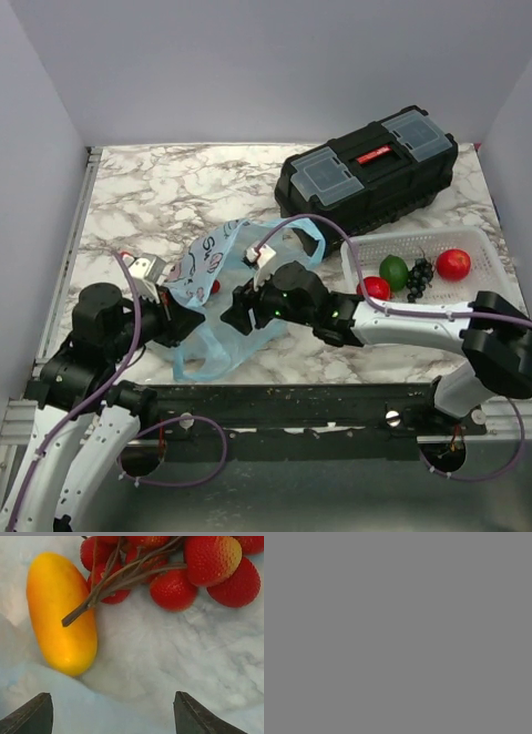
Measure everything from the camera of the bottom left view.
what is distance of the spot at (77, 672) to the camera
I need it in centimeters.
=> 27 cm
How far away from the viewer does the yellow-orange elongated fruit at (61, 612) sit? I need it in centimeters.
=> 26 cm
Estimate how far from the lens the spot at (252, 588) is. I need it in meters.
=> 0.24 m
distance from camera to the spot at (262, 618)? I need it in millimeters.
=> 261 mm
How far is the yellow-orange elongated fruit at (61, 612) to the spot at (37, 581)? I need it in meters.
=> 0.04 m
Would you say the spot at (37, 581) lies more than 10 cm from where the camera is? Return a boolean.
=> true
